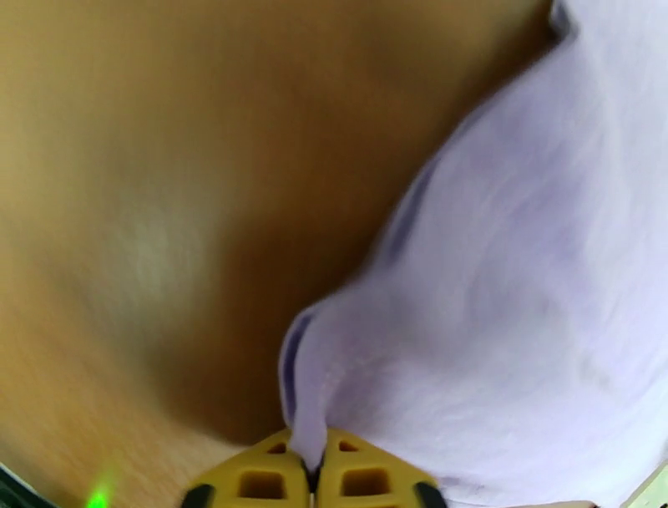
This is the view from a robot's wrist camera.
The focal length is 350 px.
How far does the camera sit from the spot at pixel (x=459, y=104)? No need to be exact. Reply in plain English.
The distance between the lens and the spot at pixel (x=459, y=104) is 0.06 m.

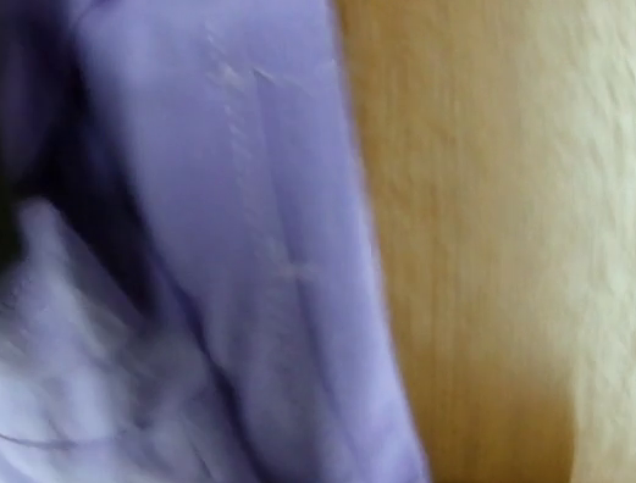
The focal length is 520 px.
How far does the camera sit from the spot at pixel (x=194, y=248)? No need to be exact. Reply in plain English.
The distance between the lens and the spot at pixel (x=194, y=248) is 0.09 m.

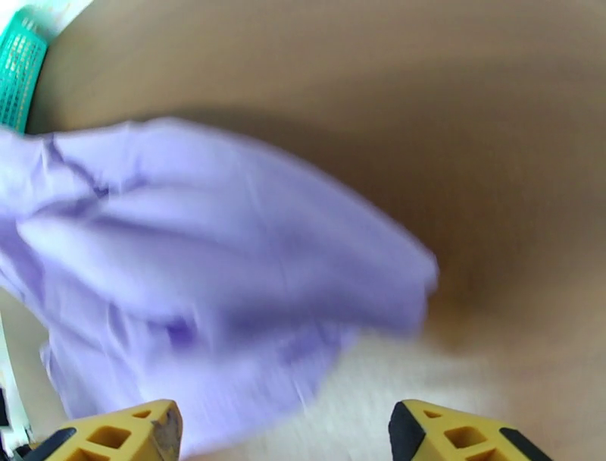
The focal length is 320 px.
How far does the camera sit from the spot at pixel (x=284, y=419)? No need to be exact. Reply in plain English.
The distance between the lens and the spot at pixel (x=284, y=419) is 0.16 m.

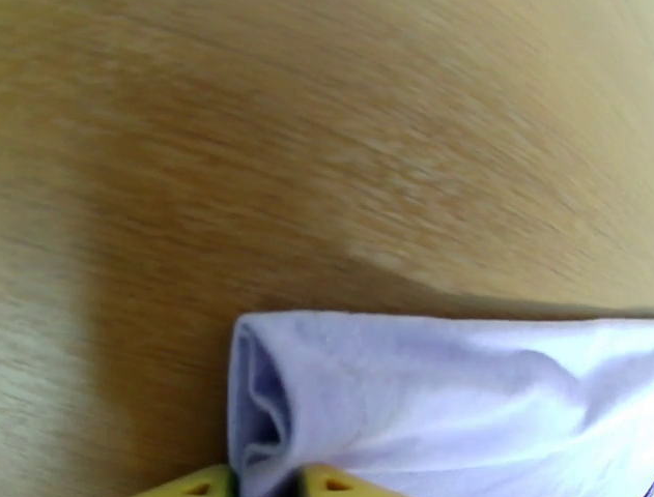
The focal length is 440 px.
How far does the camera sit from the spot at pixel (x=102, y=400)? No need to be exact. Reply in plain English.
The distance between the lens and the spot at pixel (x=102, y=400) is 0.07 m.

